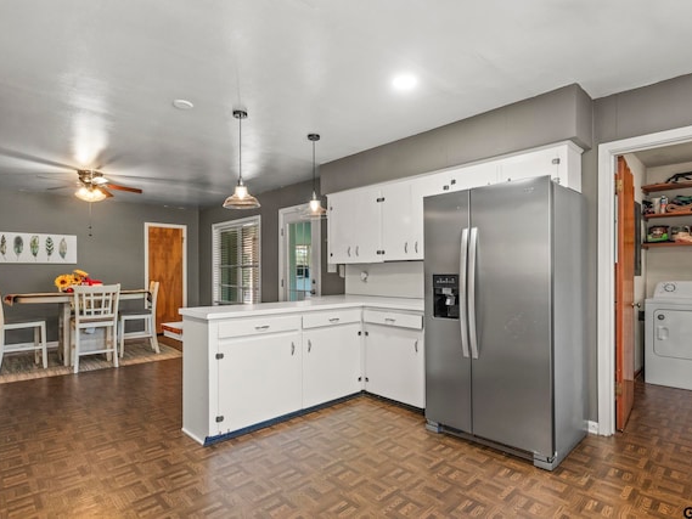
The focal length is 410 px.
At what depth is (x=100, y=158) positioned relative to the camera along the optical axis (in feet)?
14.9

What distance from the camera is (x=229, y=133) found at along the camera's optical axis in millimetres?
3744

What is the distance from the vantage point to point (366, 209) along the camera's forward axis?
13.8 ft

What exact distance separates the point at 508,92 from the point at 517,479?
2482 mm

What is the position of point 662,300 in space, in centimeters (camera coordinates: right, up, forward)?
(321, -42, 408)

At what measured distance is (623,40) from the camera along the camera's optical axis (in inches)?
87.8

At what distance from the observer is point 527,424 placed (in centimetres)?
245

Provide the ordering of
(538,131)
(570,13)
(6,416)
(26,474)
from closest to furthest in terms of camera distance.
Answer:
(570,13) → (26,474) → (538,131) → (6,416)

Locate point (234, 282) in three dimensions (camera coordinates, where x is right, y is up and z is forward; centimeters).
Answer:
(-199, -41, 742)

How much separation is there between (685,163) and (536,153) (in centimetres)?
271

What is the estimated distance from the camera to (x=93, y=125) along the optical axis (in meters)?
3.55

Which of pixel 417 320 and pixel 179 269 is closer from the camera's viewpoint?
pixel 417 320

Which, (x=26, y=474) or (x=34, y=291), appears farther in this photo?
(x=34, y=291)

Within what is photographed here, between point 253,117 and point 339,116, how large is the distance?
27.6 inches

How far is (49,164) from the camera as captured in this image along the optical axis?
478cm

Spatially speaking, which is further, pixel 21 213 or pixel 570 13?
pixel 21 213

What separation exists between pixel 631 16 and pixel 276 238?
4.95m

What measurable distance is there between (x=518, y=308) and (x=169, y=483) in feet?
7.38

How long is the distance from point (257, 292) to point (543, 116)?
507cm

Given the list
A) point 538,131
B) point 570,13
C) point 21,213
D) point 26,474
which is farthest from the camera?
point 21,213

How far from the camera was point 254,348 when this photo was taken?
2.98 metres

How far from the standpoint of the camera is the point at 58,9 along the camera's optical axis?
1985 millimetres

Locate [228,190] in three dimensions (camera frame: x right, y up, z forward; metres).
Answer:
(-1.77, 1.04, 6.25)
